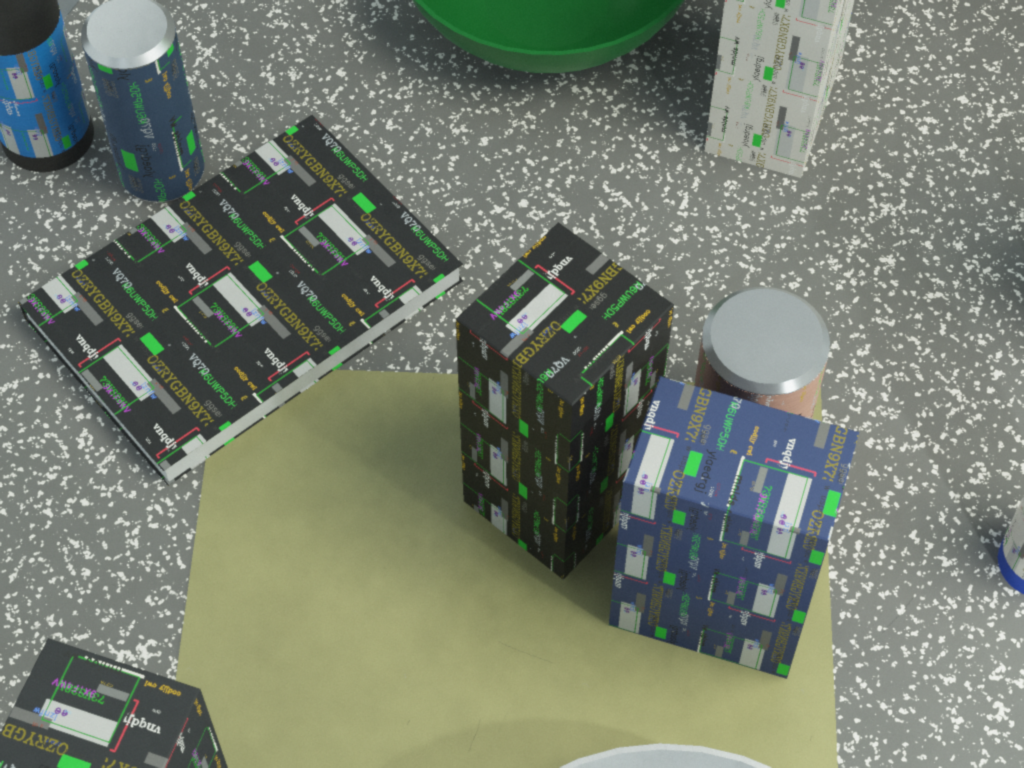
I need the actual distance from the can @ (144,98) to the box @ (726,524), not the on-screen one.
17.0 inches
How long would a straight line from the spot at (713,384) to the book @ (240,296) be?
11.8 inches
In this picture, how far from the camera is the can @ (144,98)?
44.6 inches
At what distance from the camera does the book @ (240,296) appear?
45.9 inches
